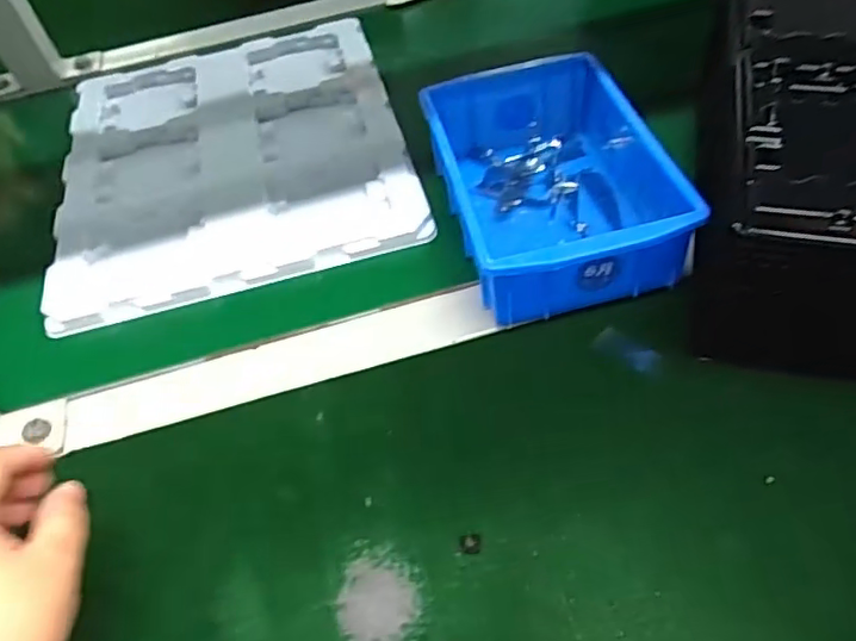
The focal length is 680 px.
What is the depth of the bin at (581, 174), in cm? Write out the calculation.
Opposite edges: (537, 59), (604, 303)
True size: about 17.2 cm
Size in the image = sqrt((604 - 537)^2 + (303 - 59)^2) = 253 px
Distance = focal length * true size / size in the image = 680 * 17.2 / 253 = 46.2 cm
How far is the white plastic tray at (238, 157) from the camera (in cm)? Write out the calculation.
Opposite edges: (40, 304), (429, 202)
True size: about 33.6 cm
Size in the image = sqrt((429 - 40)^2 + (304 - 202)^2) = 402 px
Distance = focal length * true size / size in the image = 680 * 33.6 / 402 = 56.8 cm
